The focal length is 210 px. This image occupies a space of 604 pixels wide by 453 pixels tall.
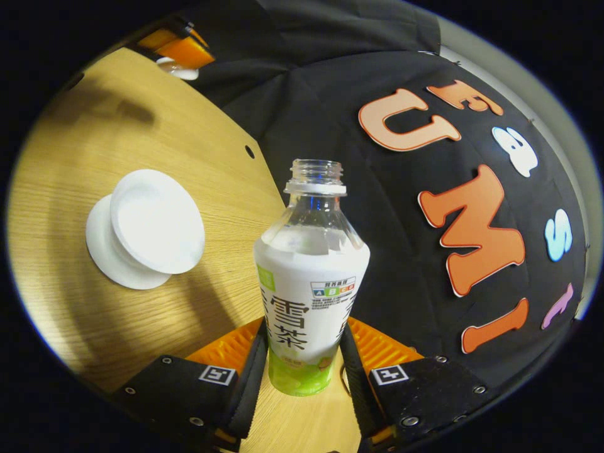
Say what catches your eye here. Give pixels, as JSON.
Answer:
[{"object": "water bottle", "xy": [311, 277]}, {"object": "teacup", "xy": [156, 221]}]

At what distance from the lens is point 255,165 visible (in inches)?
25.39

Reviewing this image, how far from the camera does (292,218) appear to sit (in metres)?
0.094

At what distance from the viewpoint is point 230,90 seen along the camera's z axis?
0.628 meters

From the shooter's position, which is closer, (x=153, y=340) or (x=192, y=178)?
(x=153, y=340)

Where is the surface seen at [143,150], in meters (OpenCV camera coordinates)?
(-0.236, -0.131, 0.210)

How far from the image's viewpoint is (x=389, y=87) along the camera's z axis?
57.7cm

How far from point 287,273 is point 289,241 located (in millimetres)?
15

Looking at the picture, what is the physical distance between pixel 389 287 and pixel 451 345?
0.360 meters

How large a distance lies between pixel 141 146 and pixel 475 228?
82.3cm

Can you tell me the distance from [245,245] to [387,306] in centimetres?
47.4

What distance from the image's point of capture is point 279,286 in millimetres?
84

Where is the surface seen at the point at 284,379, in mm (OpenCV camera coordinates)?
(-14, 130, 110)

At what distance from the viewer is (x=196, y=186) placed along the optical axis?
0.305m

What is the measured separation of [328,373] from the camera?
0.114m

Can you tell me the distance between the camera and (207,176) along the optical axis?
35.2cm

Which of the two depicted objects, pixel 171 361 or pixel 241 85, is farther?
pixel 241 85

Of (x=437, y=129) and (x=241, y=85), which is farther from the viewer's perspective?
(x=241, y=85)
